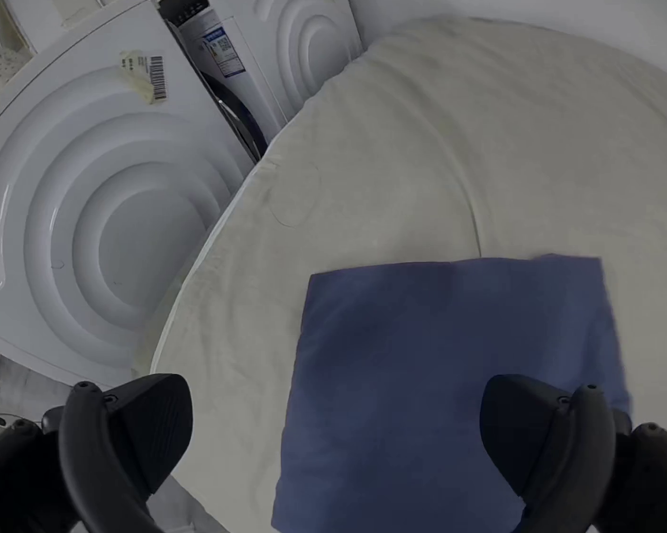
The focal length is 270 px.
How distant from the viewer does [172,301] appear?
28.8cm

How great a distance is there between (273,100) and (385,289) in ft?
1.674

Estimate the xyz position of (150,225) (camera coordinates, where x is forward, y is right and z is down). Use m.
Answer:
(0.365, -0.293, -0.062)

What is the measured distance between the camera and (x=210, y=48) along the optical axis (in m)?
0.376

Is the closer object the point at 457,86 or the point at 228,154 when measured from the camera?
the point at 457,86

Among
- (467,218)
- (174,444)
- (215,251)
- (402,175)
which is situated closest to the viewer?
(174,444)

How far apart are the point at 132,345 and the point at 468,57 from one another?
0.797 meters

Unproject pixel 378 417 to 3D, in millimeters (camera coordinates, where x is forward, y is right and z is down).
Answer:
(158, 29, 99)

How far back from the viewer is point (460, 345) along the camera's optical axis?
16.0 centimetres

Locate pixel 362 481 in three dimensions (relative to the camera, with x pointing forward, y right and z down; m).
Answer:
(0.141, 0.019, 0.142)

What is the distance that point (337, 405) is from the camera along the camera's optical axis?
172 millimetres

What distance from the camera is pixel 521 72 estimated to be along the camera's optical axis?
0.953 feet

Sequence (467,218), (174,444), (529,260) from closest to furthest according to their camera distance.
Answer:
(174,444) < (529,260) < (467,218)

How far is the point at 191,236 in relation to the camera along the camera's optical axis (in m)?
0.441

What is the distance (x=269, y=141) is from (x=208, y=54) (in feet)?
0.825

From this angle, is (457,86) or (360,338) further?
(457,86)

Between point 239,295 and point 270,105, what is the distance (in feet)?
1.491

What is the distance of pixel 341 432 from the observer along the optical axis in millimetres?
162

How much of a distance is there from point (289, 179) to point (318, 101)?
0.195 m

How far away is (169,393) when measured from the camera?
2.74 inches

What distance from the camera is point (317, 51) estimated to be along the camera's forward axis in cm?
56.0

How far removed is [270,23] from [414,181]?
1.673 ft

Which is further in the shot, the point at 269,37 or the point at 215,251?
the point at 269,37
